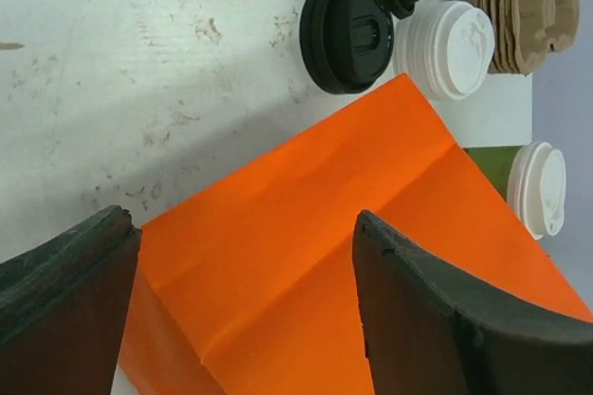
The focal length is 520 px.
Q1. In the photo, does the black lid at <348, 28> appear to the left of the hand? Yes or no?
A1. No.

Q2. What is the depth gap between the gripper fingertips and the black lid at <348, 28>, along the approach direction only?
A2. About 22.7 centimetres.

